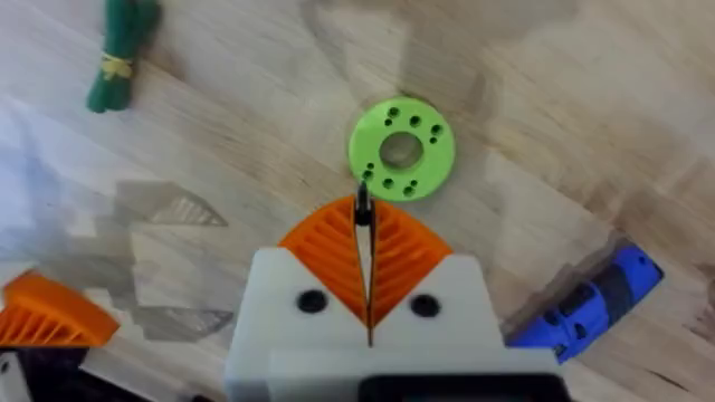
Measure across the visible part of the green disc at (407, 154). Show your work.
Real size ~ 8.8 cm
Edges: (365, 112), (438, 186)
Size in pixels = sqrt((438 - 365)**2 + (186 - 112)**2) = 104 px
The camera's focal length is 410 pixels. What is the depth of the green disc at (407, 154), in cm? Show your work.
Distance from the camera = focal length * real size / size in pixels = 410 * 8.8 / 104 = 34.7 cm
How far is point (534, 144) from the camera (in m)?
0.355
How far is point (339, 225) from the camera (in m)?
0.175
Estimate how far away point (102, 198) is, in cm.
38.9
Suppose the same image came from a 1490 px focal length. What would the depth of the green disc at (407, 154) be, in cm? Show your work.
Distance from the camera = focal length * real size / size in pixels = 1490 * 8.8 / 104 = 126.1 cm
